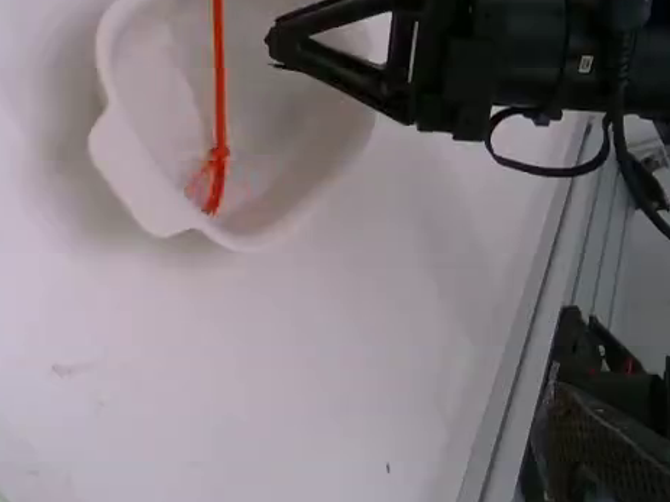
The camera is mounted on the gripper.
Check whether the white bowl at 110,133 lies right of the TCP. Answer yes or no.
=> No
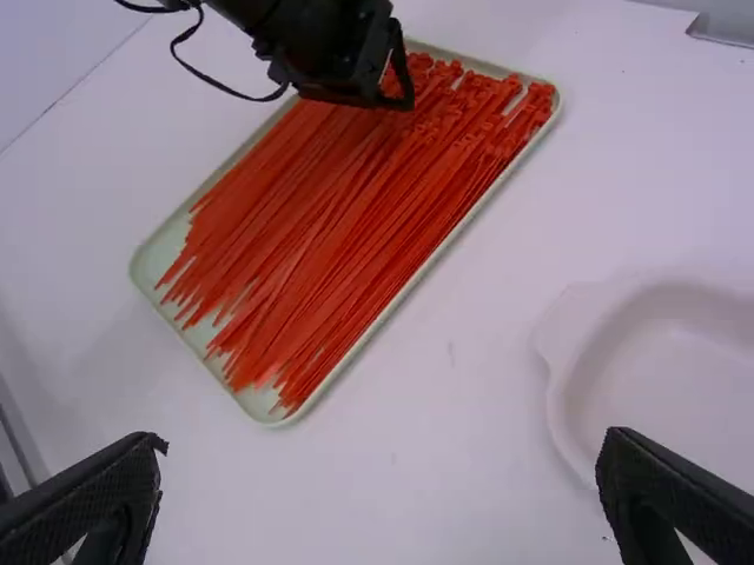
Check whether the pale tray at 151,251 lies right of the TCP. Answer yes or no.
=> No
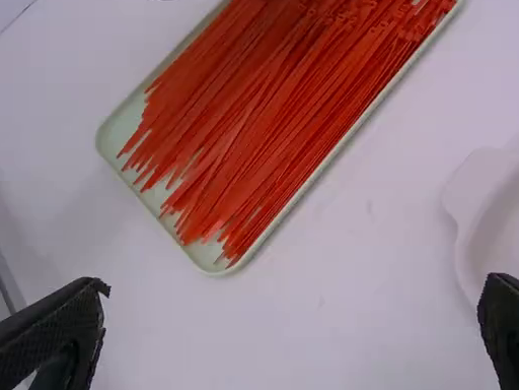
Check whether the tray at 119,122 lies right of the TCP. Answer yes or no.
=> No
